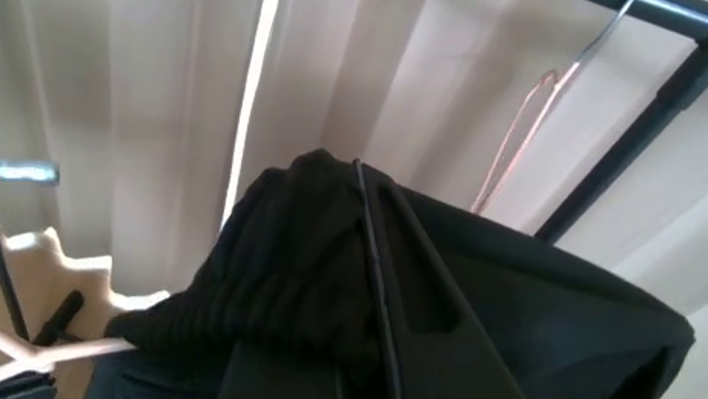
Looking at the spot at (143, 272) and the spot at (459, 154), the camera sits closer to the spot at (459, 154).
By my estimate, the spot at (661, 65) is 61.5 cm from the camera.
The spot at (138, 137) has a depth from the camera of 88.2 cm.
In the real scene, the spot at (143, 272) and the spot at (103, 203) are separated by 24.3 cm, point to point.
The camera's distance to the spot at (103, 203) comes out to 103.5 cm.
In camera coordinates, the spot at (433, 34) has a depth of 66.7 cm.
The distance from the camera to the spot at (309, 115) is 79.6 cm.
